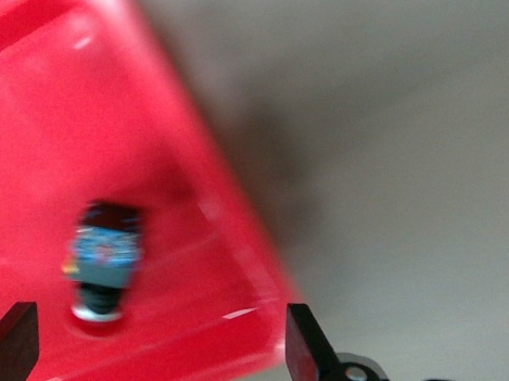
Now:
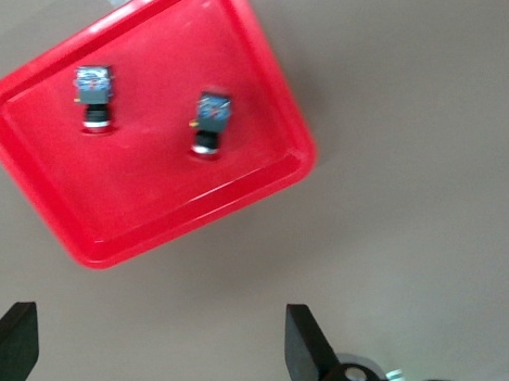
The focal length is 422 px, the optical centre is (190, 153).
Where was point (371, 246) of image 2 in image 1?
out of view
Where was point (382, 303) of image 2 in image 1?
out of view
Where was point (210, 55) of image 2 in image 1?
[100, 139]
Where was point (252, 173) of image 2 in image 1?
[194, 330]
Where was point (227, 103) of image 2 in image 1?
[125, 237]
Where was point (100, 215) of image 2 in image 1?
out of view
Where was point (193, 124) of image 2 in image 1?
[71, 269]
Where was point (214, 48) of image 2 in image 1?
[107, 126]
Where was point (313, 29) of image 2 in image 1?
[304, 92]
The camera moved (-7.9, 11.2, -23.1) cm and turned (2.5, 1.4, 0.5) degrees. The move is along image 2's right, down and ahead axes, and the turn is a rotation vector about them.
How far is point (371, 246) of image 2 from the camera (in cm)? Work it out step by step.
Match in image 1: out of view, so can't triangulate
Estimated depth ≈ 55.1 cm
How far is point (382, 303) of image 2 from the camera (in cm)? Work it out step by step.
Match in image 1: out of view, so can't triangulate
Estimated depth ≈ 58.3 cm
